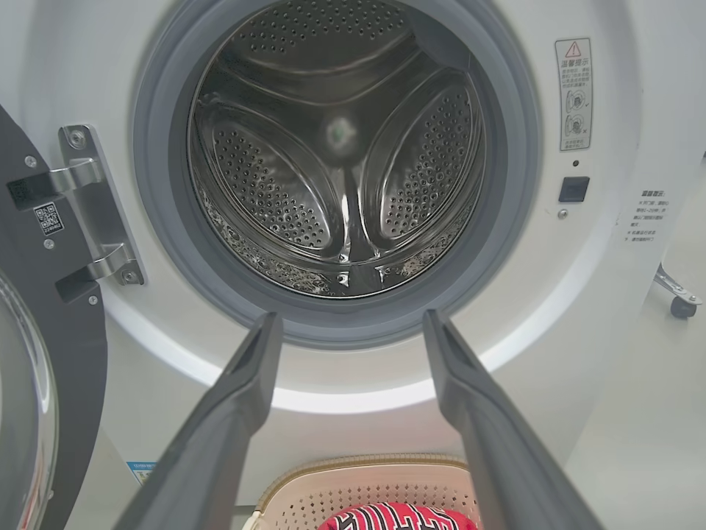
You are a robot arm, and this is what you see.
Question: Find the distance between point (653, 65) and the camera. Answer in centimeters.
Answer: 22 cm from the camera.

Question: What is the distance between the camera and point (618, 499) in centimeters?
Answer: Close to 49 cm.

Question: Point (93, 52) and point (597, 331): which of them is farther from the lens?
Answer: It's point (597, 331).

